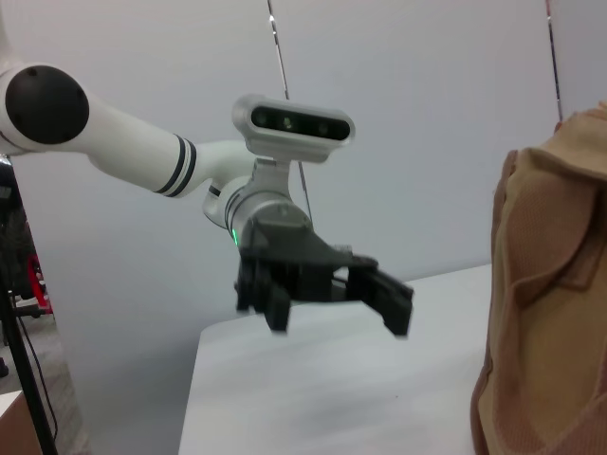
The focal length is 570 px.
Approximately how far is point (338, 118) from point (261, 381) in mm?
299

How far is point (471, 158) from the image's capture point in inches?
34.28

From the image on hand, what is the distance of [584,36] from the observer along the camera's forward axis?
2.636 feet

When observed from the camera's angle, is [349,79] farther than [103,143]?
Yes

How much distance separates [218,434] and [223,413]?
39mm

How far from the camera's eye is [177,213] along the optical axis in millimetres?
831

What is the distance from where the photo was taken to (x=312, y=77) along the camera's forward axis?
823mm

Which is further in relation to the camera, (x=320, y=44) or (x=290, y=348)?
(x=320, y=44)

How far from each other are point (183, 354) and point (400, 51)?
54.8 centimetres

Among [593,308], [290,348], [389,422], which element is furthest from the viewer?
[290,348]

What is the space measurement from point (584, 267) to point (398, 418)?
0.722 feet

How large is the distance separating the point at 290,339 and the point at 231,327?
0.124 m

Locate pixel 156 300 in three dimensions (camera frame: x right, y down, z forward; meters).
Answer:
(-0.225, 0.106, 0.846)

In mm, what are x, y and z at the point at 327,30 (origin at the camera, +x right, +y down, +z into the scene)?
(25, -281, 817)

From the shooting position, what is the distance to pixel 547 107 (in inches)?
34.38

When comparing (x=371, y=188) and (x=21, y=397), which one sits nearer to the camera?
(x=371, y=188)

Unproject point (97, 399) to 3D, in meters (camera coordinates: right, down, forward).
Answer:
(-0.316, 0.254, 0.861)

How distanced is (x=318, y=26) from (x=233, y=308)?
1.402 ft

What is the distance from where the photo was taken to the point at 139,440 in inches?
34.50

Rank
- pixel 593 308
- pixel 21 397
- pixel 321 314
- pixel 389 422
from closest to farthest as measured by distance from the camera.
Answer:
pixel 593 308 < pixel 389 422 < pixel 321 314 < pixel 21 397

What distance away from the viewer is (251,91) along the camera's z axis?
81.5cm

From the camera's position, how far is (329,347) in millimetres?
667

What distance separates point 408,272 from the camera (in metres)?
0.882
